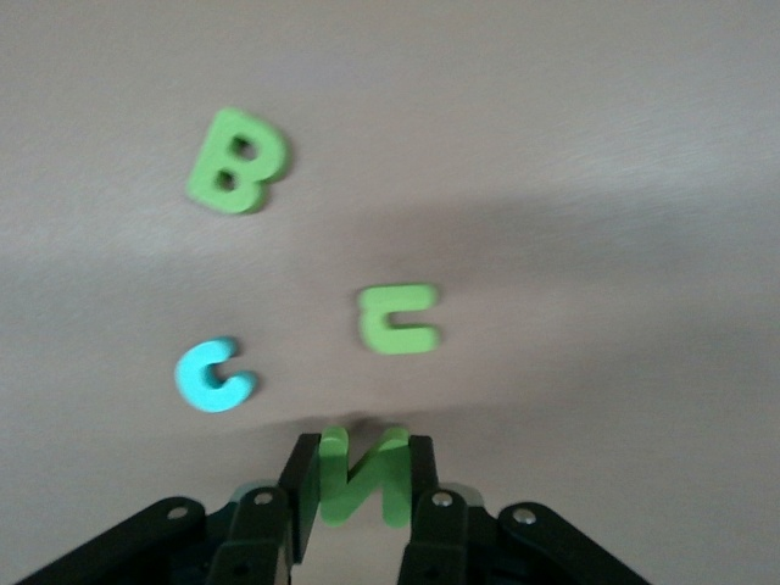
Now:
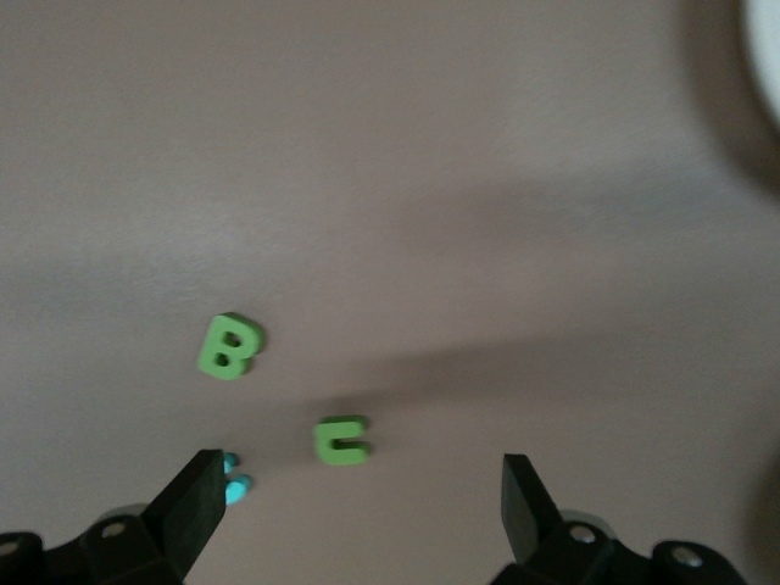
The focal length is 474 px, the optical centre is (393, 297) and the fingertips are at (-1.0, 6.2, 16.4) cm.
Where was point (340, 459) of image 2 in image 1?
[398, 346]
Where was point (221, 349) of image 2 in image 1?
[226, 163]
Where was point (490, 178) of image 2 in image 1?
out of view
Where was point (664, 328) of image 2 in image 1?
out of view
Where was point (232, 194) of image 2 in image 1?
out of view
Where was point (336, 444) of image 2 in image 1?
[394, 321]
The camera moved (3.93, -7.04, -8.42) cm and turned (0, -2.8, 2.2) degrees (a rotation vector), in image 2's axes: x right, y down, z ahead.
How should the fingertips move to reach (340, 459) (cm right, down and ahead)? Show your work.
In image 1: (398, 346)
Lens distortion: small
Without the rotation = (398, 346) rotated by (0, 2.8, -2.2) degrees = (423, 345)
Shift in y = 345 - 459 = -114 px
Pixels from centre = 345 - 297 = 48 px
Depth = (focal length · move down - pixels from centre · move ahead) / shift = (474 · (-7.04) - 48 · (-8.42)) / (-114) = (-3336.96 - (-404.16)) / (-114) = -2932.8 / (-114) = 25.7 cm
Right of the camera = (x - centre x) · depth / focal length = (340 - 393) · 25.7 / 474 = -2.9 cm
Down from the camera = (y - centre y) · depth / focal length = (459 - 297) · 25.7 / 474 = 8.8 cm
From the fingertips = (right, down, depth) - fingertips = (-2.9, 8.8, 25.7) - (-1.0, 6.2, 16.4) = (-1.9, 2.6, 9.3) cm
If I closed now, would that point be between the fingertips? no
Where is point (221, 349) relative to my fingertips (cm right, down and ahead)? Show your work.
In image 1: (226, 163)
Lens distortion: small
Without the rotation = (226, 163) rotated by (0, 2.8, -2.2) degrees = (247, 171)
Shift in y = 171 - 349 = -178 px
Pixels from centre = 171 - 297 = -126 px
Depth = (focal length · move down - pixels from centre · move ahead) / shift = (474 · (-7.04) - (-126) · (-8.42)) / (-178) = (-3336.96 - 1060.92) / (-178) = -4397.88 / (-178) = 24.7 cm
Right of the camera = (x - centre x) · depth / focal length = (221 - 393) · 24.7 / 474 = -9.0 cm
Down from the camera = (y - centre y) · depth / focal length = (349 - 297) · 24.7 / 474 = 2.7 cm
From the fingertips = (right, down, depth) - fingertips = (-9.0, 2.7, 24.7) - (-1.0, 6.2, 16.4) = (-8.0, -3.5, 8.3) cm
If I closed now, would that point be between the fingertips? no
